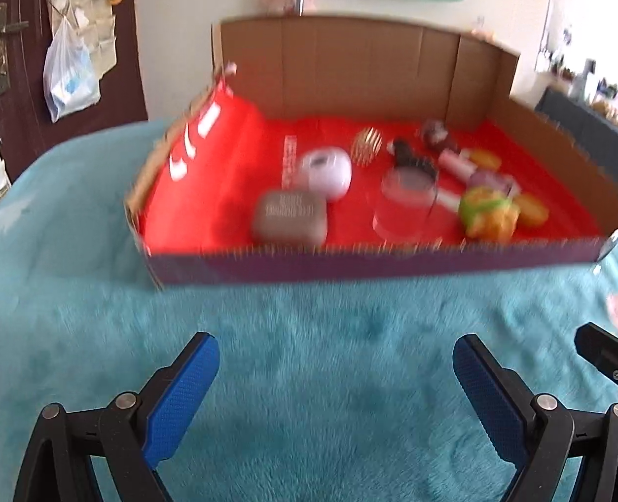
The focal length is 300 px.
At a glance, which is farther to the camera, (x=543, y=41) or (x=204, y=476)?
(x=543, y=41)

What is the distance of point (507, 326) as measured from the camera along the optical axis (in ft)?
0.511

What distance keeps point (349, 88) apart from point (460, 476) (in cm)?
37.8

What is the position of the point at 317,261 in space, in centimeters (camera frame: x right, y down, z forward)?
(0.4, 0.5, 15.1)

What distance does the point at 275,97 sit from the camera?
331 mm

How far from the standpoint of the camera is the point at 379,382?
13.8cm

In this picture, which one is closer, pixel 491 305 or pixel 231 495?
pixel 231 495

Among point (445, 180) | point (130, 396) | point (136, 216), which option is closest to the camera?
point (130, 396)

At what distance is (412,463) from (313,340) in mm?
81

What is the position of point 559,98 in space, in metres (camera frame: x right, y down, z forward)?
(1.081, -0.685, 0.870)

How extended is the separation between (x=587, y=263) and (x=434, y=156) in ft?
0.649

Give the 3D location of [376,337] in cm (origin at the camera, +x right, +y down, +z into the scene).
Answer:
(3.6, 4.6, 15.6)

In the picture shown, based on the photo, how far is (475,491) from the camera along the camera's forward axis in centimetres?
9.1

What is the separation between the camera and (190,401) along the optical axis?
8.7 cm

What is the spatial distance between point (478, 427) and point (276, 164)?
0.854ft

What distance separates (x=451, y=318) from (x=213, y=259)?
0.448 ft

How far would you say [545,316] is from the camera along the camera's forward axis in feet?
0.518

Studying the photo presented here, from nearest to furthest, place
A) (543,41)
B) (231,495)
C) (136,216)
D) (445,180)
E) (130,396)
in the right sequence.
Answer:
(130,396) < (231,495) < (136,216) < (445,180) < (543,41)

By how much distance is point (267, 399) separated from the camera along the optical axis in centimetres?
13.2

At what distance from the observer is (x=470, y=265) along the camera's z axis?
0.550 feet

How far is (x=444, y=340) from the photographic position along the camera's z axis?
152mm

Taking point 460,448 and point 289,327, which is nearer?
point 460,448

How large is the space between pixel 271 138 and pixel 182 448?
0.297m
